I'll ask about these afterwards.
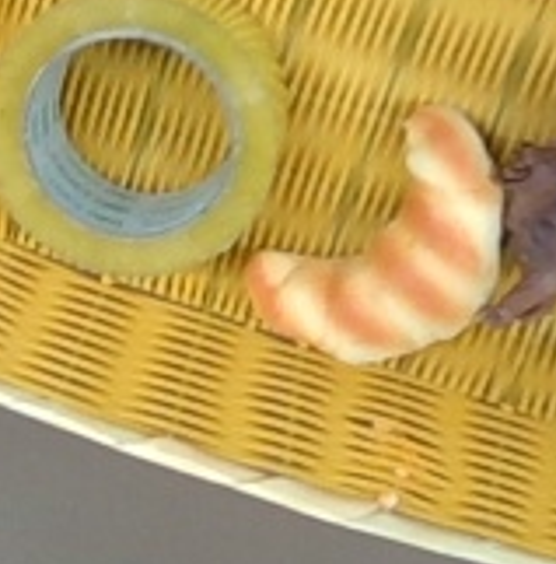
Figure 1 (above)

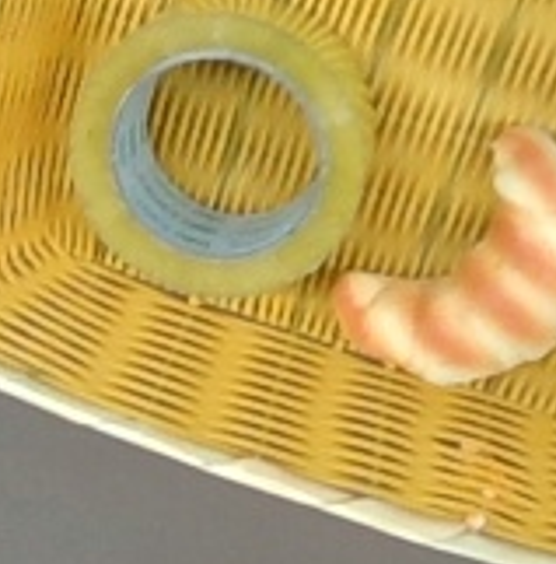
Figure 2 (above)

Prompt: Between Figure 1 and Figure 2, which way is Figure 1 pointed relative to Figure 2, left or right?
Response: Right.

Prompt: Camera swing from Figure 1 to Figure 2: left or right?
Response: Left.

